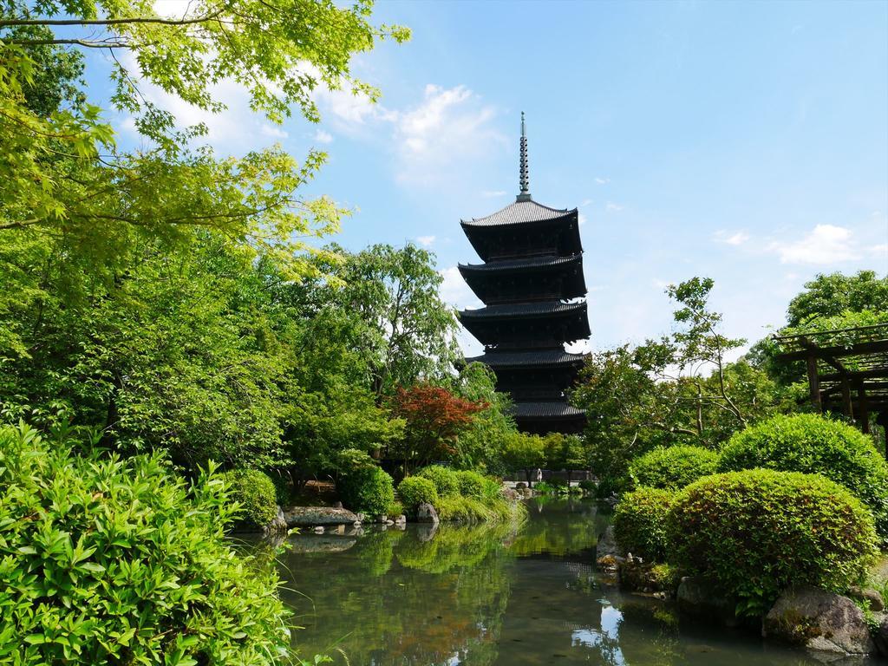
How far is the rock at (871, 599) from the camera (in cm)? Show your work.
Edge pixels: (851, 588), (884, 610)
Real size ≈ 36.4 cm
Size in pixels = √((884 − 851)² + (610 − 588)²) = 40 px
Focal length ≈ 550 px
Distance from the camera = focal length × real size / size in pixels = 550 × 36.4 / 40 = 500.5 cm
